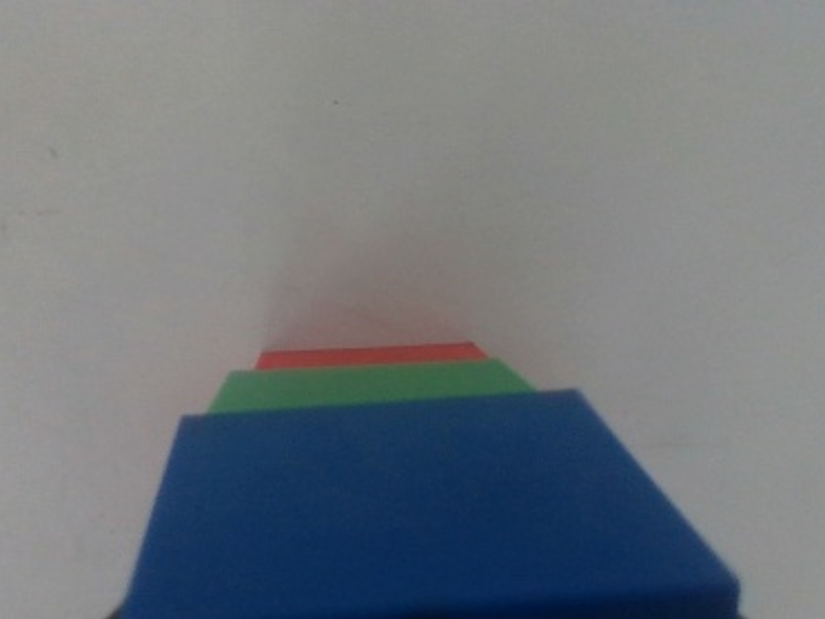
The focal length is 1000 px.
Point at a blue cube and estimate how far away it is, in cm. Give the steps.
Position in the image: (422, 557)
Endpoints: (127, 594), (737, 594)
Apparent size = 737 − 127 = 610 px
Real size ≈ 6.0 cm
Distance from the camera = focal length × real size ÷ apparent size = 1000 × 6.0 ÷ 610 = 9.8 cm
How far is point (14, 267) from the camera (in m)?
0.223
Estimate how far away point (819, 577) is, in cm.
24.4
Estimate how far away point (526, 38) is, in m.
0.221
